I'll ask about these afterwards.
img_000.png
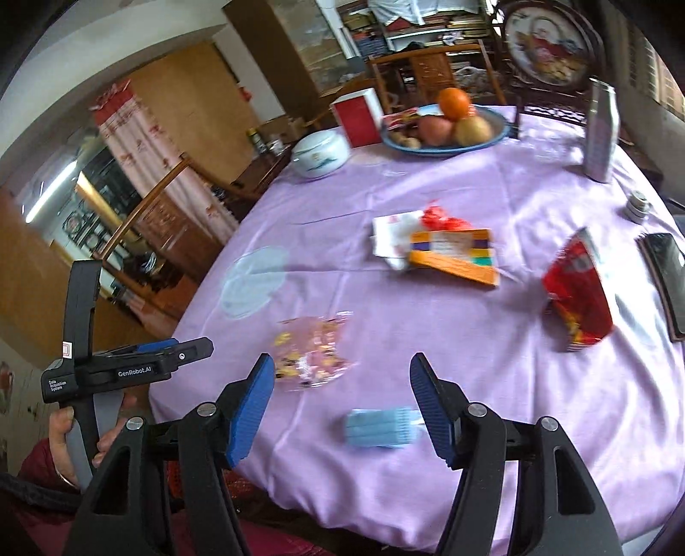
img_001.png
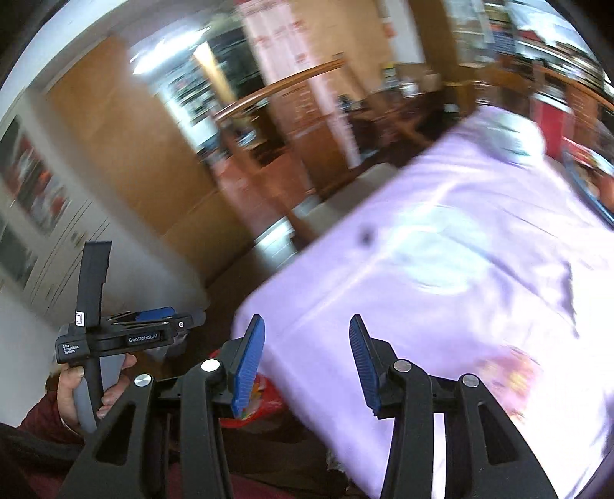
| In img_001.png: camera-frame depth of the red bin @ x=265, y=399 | 0.435 meters |
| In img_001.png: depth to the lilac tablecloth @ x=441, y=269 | 0.280 meters |
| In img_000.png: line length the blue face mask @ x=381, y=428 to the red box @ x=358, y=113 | 0.650 meters |
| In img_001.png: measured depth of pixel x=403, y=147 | 1.728 meters |
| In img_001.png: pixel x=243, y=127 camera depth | 3.095 meters |
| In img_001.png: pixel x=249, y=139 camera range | 3.033 meters |
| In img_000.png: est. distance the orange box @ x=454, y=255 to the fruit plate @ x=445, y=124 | 0.338 meters |
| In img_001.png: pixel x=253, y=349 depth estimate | 0.095 meters |
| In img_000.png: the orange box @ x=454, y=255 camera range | 0.301 meters |
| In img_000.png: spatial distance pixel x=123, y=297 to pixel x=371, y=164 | 4.351 meters |
